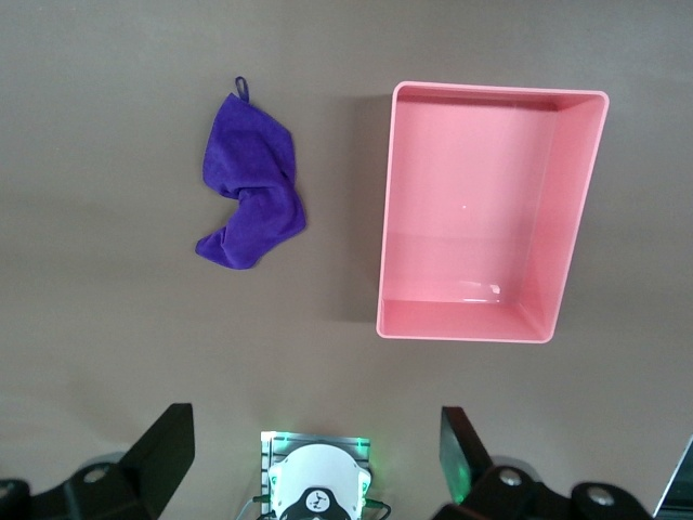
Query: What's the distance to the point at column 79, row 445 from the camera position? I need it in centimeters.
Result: 76.1
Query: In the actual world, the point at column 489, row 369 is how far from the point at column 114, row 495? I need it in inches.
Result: 26.8
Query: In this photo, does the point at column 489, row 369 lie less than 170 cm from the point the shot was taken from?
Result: yes
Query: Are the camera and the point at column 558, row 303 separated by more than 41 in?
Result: no
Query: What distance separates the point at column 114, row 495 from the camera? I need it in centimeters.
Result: 9.8
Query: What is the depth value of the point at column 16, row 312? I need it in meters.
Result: 0.665
